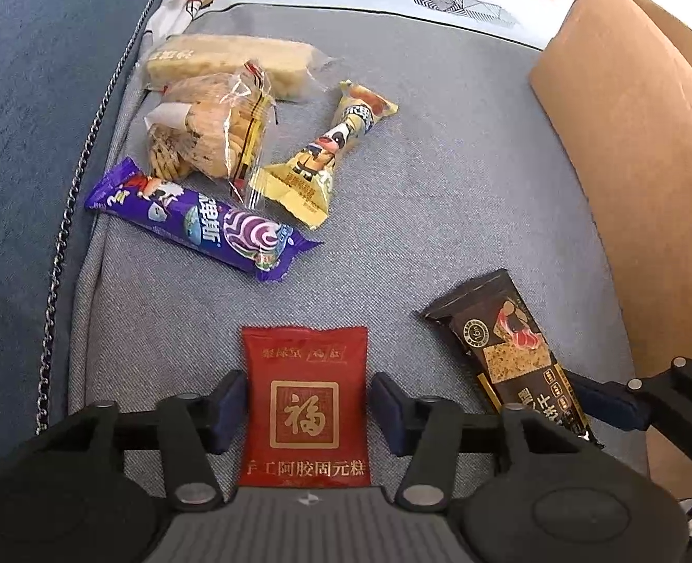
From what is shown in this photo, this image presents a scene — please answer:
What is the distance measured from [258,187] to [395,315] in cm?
9.2

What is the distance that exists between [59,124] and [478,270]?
22.7 cm

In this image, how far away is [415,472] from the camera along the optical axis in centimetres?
6.7

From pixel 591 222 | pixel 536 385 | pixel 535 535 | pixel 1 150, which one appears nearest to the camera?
pixel 535 535

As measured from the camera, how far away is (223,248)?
0.171m

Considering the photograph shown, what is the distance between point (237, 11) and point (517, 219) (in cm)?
28.5

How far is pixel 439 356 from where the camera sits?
0.184 m

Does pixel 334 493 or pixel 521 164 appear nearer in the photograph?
pixel 334 493

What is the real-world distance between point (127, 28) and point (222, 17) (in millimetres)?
99

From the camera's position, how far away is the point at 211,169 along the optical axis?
0.174 metres

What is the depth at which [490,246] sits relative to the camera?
212 mm

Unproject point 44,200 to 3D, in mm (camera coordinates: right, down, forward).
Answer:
(-128, -36, 126)

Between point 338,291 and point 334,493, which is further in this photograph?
point 338,291

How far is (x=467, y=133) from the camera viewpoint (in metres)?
0.244

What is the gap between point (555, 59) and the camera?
0.803ft

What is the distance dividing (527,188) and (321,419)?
0.196 meters

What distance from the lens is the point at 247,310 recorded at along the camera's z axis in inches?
7.06

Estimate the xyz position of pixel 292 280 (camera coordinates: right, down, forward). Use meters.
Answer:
(-0.026, 0.000, 0.188)

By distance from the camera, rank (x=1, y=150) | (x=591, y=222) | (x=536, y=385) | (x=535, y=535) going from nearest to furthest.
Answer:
1. (x=535, y=535)
2. (x=1, y=150)
3. (x=536, y=385)
4. (x=591, y=222)

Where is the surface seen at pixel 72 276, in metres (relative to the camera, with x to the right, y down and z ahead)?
(-0.130, -0.003, 0.153)

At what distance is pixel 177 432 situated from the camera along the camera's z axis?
7.6 cm

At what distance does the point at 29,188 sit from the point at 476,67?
323 millimetres

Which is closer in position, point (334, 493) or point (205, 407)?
point (334, 493)
